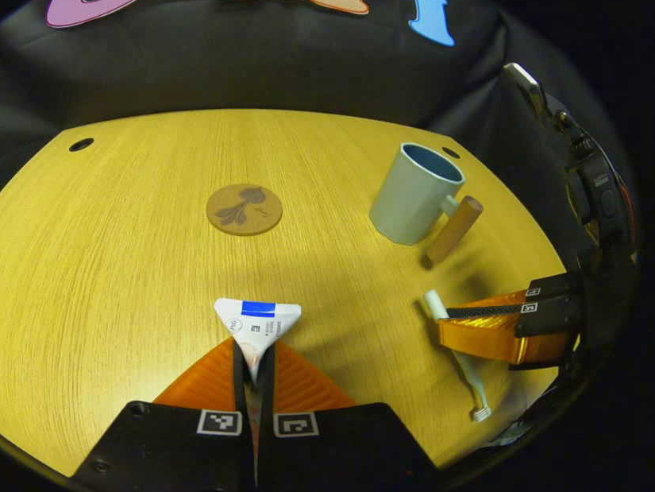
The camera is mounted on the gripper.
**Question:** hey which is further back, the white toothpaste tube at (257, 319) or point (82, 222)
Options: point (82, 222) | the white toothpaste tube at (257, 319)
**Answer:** point (82, 222)

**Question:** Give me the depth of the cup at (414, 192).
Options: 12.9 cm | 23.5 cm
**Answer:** 23.5 cm

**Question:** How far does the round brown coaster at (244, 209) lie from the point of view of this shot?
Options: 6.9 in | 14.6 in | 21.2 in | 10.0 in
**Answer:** 10.0 in

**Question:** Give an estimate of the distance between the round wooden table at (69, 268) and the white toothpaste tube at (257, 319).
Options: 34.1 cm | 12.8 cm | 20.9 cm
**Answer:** 20.9 cm

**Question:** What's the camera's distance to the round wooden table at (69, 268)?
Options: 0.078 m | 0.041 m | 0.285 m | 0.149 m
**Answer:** 0.149 m

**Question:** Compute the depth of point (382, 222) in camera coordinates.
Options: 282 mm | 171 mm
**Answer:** 282 mm

